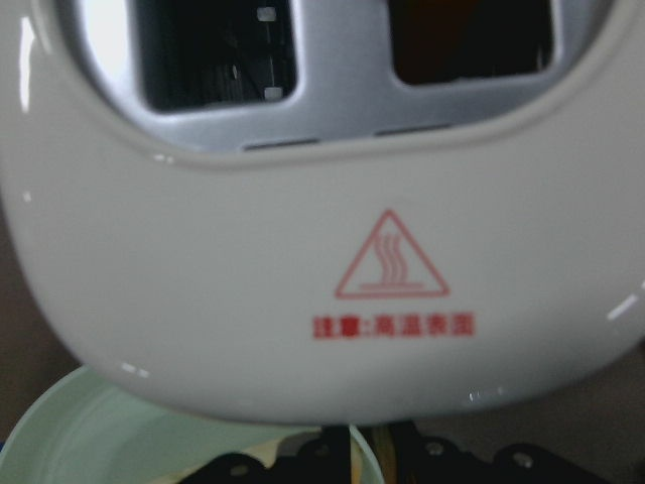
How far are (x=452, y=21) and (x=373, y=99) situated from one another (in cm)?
2.4

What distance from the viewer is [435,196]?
6.9 cm

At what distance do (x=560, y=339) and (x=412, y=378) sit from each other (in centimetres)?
2.3

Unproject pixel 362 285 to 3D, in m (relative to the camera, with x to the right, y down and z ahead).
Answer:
(0.005, 0.007, 0.070)

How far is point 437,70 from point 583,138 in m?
0.029

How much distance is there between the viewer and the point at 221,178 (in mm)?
72

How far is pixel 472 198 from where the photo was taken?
0.226 feet

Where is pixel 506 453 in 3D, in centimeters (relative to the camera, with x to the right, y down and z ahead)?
(4.2, 5.0, 10.8)

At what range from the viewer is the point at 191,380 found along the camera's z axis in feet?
0.250

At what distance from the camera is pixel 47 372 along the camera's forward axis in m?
0.241

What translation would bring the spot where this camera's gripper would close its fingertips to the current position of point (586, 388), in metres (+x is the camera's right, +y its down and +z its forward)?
(0.115, 0.013, 0.068)

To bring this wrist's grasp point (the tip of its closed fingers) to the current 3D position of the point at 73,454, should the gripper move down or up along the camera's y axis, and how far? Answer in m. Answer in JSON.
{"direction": "down", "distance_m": 0.049}

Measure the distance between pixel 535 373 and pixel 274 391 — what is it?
0.135 ft

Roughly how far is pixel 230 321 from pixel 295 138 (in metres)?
0.030

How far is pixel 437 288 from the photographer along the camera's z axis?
6.9cm

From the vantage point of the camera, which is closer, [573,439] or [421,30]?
[421,30]

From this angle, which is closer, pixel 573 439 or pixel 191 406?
pixel 191 406

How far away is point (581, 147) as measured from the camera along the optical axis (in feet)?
0.224

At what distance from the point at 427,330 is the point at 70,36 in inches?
2.87

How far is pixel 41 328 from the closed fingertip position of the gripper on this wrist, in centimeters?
17.9

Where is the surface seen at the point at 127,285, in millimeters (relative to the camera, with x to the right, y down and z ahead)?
(-32, 8, 75)

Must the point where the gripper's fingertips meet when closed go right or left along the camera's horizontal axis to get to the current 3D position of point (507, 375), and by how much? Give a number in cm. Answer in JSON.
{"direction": "right", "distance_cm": 1.7}

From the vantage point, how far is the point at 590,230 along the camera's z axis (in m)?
0.069

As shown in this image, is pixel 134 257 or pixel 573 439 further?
pixel 573 439

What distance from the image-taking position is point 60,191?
0.075 meters
